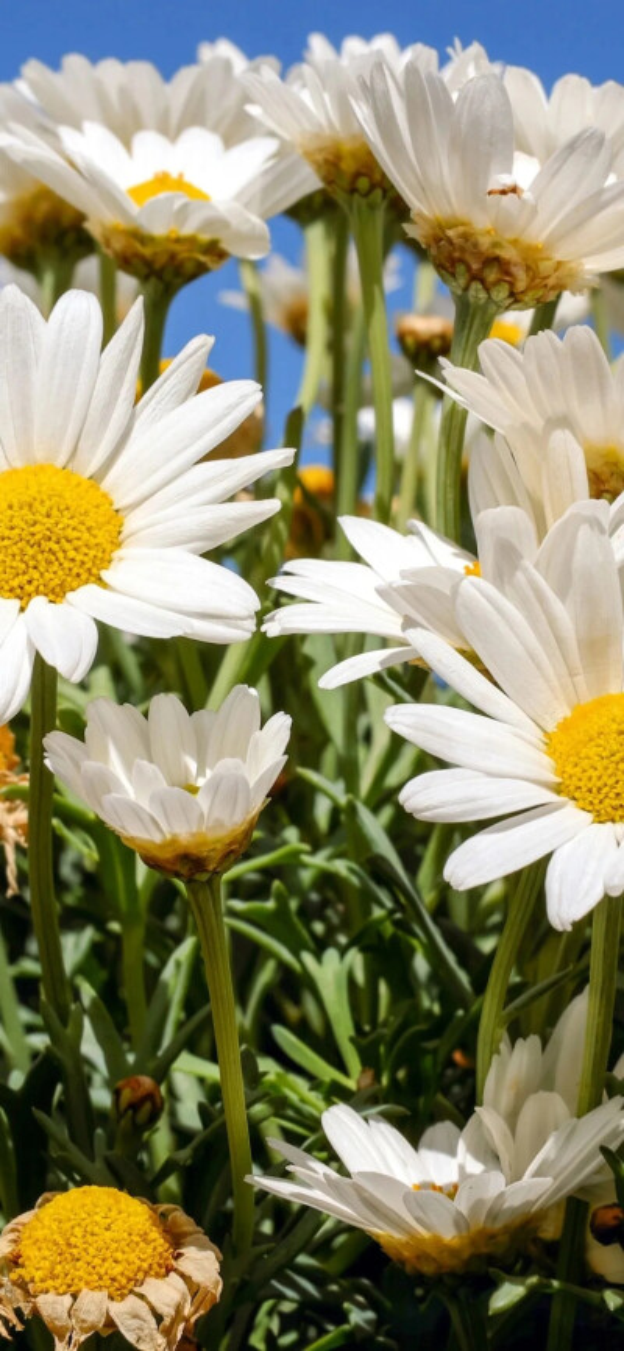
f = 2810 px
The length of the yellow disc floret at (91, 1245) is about 20 mm.
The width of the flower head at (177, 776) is 28 mm.
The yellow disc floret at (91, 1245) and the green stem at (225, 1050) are 30 mm apart.
